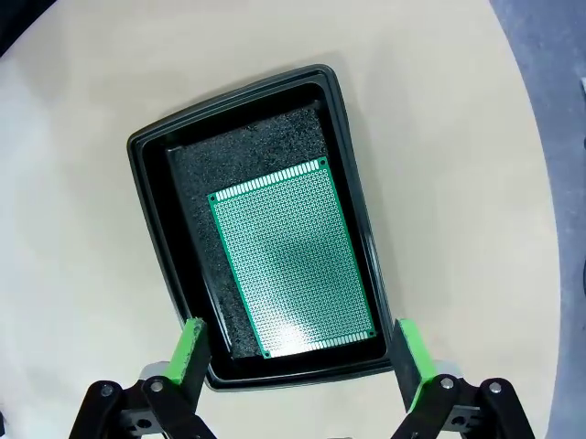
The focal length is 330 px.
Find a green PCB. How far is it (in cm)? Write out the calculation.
Position in the image: (291, 259)
Endpoints: (266, 176), (320, 348)
Apparent size = √((320 − 266)² + (348 − 176)²) = 180 px
Physical size ≈ 12.2 cm
Distance from the camera = focal length × physical size / apparent size = 330 × 12.2 / 180 = 22.4 cm
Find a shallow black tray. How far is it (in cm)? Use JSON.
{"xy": [157, 220], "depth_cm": 20.4}
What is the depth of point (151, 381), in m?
0.09
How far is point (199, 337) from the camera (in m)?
0.12
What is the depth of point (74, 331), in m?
0.28
